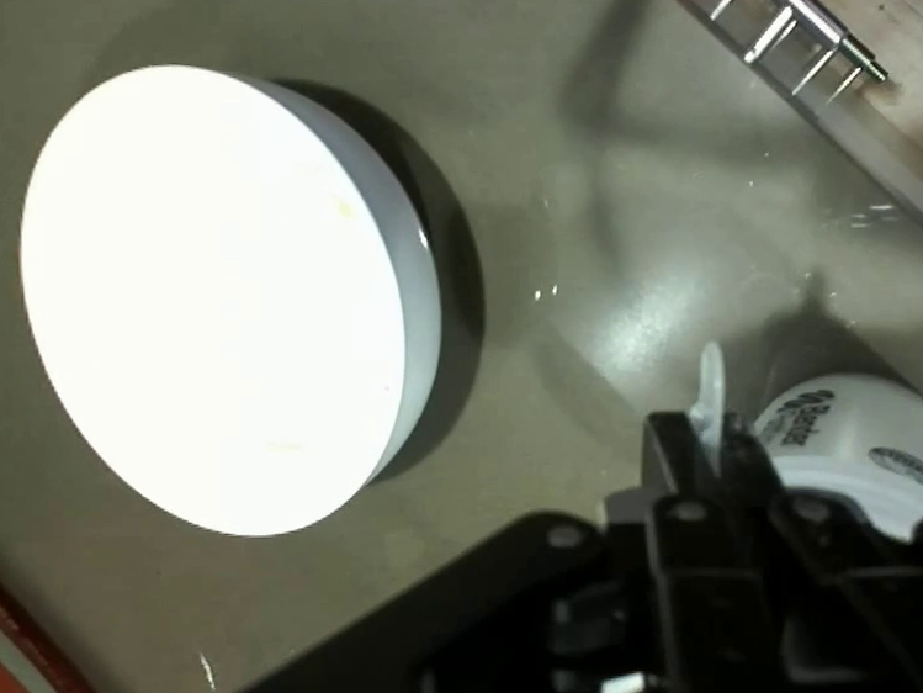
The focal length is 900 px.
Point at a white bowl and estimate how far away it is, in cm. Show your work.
Location: (232, 279)
Opposite edges: (63, 119), (386, 461)
Size in the image = √((386 − 63)² + (461 − 119)²) = 470 px
Actual size ≈ 16.3 cm
Distance = focal length × actual size / size in the image = 900 × 16.3 / 470 = 31.2 cm
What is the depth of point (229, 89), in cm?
28.6
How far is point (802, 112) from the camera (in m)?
0.288
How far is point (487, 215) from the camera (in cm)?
33.8
